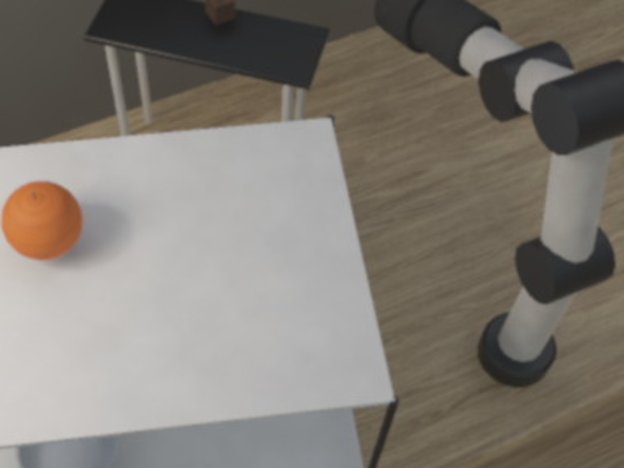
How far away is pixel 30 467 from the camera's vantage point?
915 millimetres

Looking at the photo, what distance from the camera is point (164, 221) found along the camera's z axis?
86.0 centimetres

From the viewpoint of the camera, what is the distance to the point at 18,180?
878 millimetres

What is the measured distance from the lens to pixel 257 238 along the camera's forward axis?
33.71 inches

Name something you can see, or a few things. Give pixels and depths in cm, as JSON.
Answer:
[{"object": "block", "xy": [220, 5], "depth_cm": 99.6}]

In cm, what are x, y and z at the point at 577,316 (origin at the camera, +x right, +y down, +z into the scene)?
(31.0, 9.7, 108.3)

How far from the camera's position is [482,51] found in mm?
917

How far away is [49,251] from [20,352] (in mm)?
92

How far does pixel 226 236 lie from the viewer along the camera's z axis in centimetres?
85.5

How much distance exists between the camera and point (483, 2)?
1.381 metres

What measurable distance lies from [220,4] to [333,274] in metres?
0.350

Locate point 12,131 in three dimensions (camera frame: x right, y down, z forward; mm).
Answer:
(-449, -154, 1343)

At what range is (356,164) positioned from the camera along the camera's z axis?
1193mm
